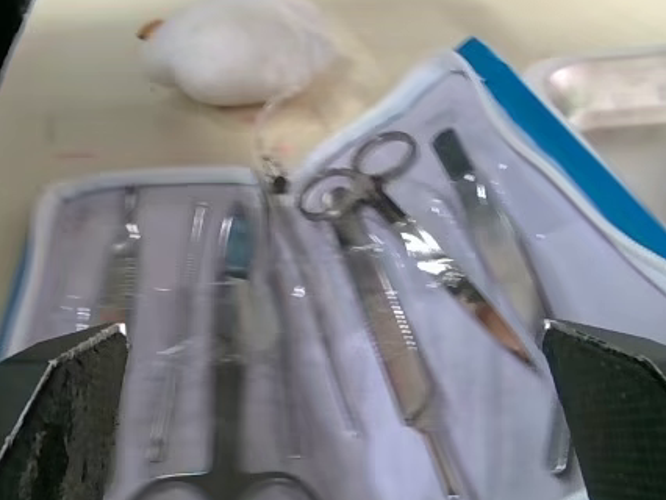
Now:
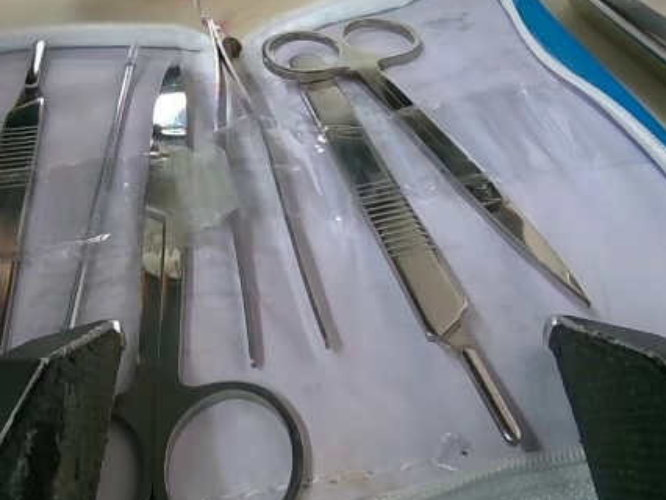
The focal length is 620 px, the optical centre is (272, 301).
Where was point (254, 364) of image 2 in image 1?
[296, 458]
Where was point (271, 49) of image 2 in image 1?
[314, 186]
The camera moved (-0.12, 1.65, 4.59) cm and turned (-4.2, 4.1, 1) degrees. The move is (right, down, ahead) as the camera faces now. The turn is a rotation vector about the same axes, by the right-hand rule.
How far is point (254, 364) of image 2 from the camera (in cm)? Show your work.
Same point in image 1: (296, 458)
Lens distortion: small
With the camera's turn undone = (296, 458) rotated by (4.2, -4.1, -1) degrees = (254, 410)
Disparity in y = 410 - 364 = 46 px
Pixels from centre = 410 - 301 = 109 px
Depth = (focal length × move down - pixels from centre × move ahead) / disparity = (620 × 1.65 - 109 × 4.59) / 46 = (1023 - 500.31) / 46 = 522.69 / 46 = 11.4 cm
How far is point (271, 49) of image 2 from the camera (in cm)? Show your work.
Same point in image 1: (314, 186)
Lens distortion: small
With the camera's turn undone = (314, 186) rotated by (4.2, -4.1, -1) degrees = (267, 138)
Disparity in y = 138 - 49 = 89 px
Pixels from centre = 138 - 301 = -163 px
Depth = (focal length × move down - pixels from centre × move ahead) / disparity = (620 × 1.65 - (-163) × 4.59) / 89 = (1023 - (-748.17)) / 89 = 1771.17 / 89 = 19.9 cm
